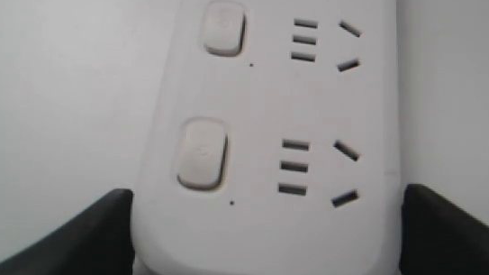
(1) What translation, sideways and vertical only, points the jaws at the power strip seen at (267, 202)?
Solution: Left 0.0 cm, then up 1.3 cm
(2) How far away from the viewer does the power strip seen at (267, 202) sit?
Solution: 11.2 cm
